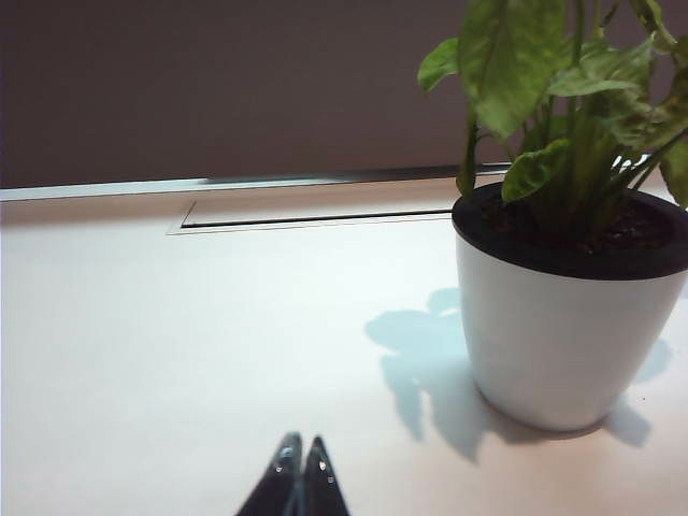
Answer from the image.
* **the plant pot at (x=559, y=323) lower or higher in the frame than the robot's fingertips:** higher
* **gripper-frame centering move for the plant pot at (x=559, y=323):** right 11 cm; down 7 cm
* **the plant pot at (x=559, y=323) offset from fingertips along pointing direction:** 14 cm
